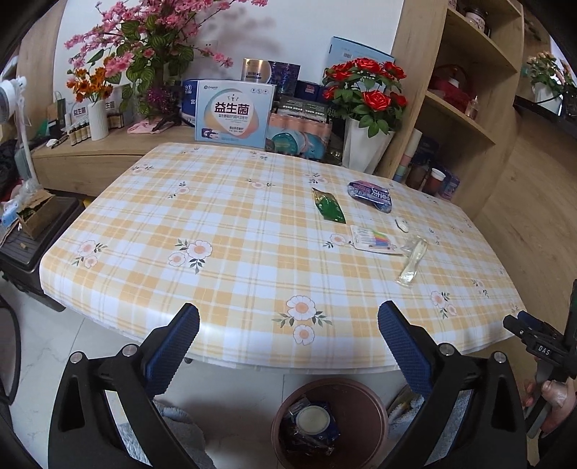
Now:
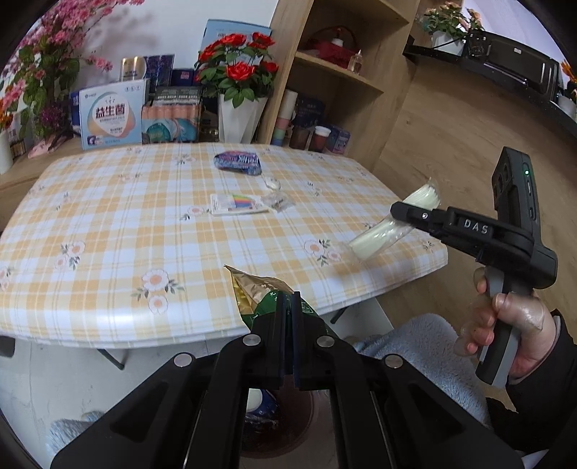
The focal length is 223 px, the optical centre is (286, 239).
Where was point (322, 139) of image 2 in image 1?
[436, 183]
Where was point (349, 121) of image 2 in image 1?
[459, 167]
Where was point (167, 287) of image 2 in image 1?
[315, 318]
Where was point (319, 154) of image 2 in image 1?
[433, 198]
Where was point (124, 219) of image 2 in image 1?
[260, 231]
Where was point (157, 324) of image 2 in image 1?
[297, 354]
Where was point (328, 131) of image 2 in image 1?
[443, 175]
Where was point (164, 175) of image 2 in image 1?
[299, 191]
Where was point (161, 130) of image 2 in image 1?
[289, 140]
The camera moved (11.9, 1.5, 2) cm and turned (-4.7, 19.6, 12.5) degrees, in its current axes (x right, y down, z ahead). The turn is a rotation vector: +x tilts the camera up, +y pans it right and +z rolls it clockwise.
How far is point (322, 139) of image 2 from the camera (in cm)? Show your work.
In image 1: (436, 183)
Lens distortion: too large to triangulate
Estimated depth: about 83.4 cm
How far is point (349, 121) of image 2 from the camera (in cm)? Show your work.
In image 1: (459, 167)
Lens distortion: too large to triangulate
Estimated depth: about 91.0 cm
